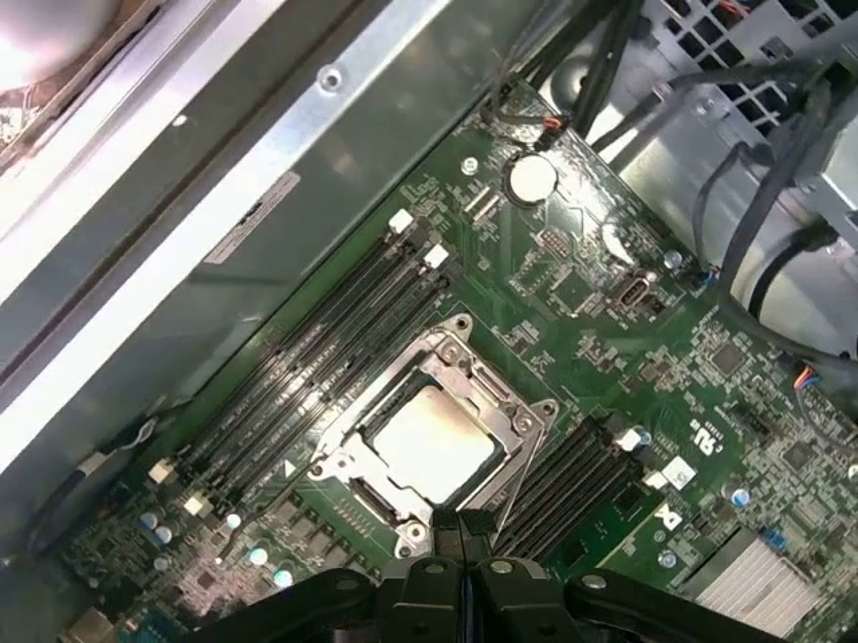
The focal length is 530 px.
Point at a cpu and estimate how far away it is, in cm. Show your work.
Pixel: (426, 444)
Edge pixels: (396, 480), (468, 413)
Size in pixels = sqrt((468 - 396)**2 + (480 - 413)**2) = 98 px
True size ~ 4.4 cm
Distance = focal length * true size / size in pixels = 530 * 4.4 / 98 = 23.8 cm
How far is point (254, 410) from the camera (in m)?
0.240
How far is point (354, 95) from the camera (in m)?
0.089
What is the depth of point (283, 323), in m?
0.239
